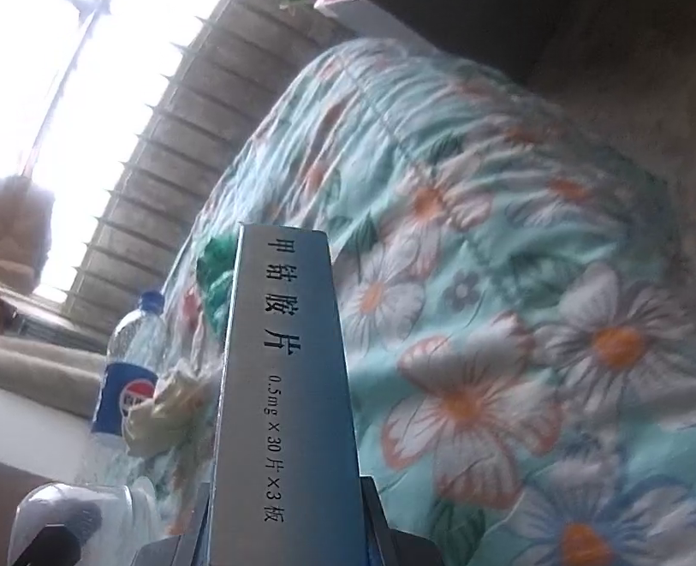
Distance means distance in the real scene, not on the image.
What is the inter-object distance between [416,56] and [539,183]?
8.92 inches

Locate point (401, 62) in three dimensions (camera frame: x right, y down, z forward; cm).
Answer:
(4.4, -17.1, 38.1)

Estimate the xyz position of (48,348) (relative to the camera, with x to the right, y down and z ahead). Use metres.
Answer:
(-1.022, 0.197, 1.588)

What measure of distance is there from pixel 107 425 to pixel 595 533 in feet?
1.510

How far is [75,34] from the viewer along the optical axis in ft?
6.458

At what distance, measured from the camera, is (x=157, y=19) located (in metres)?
1.993

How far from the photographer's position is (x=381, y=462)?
0.679ft

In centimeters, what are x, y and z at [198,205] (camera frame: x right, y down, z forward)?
(-70.3, -38.5, 243.4)

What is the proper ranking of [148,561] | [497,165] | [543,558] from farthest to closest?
1. [497,165]
2. [543,558]
3. [148,561]

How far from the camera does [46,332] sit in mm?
1793

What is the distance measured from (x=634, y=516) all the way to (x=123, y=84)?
2437 millimetres

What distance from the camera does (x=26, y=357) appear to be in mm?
1442

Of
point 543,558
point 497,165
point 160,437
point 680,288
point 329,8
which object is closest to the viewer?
point 543,558

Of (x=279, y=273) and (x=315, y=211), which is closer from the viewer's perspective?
(x=279, y=273)

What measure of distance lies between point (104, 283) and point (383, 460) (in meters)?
2.606

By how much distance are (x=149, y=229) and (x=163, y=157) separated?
365mm

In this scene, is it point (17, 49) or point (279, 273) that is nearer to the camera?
point (279, 273)

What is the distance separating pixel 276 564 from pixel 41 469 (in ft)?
4.870

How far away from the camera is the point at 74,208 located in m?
2.277

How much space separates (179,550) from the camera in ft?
0.268

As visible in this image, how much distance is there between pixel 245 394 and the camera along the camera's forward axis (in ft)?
0.366

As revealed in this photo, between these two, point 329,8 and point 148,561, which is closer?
point 148,561

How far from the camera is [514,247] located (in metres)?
0.200
